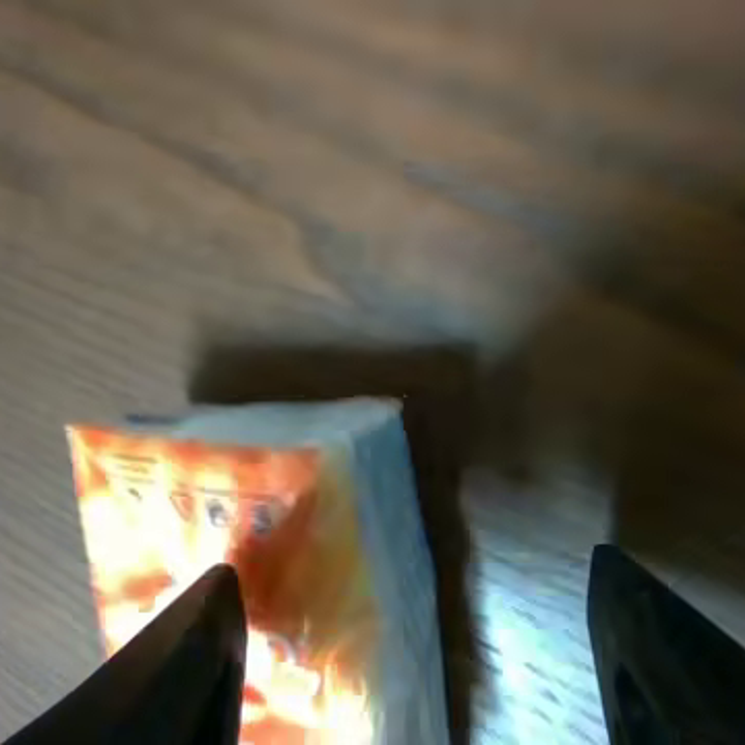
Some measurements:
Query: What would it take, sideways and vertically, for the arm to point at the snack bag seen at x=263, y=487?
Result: 1.9cm to the left, 1.7cm up
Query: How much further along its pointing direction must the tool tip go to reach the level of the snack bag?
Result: approx. 0.7cm
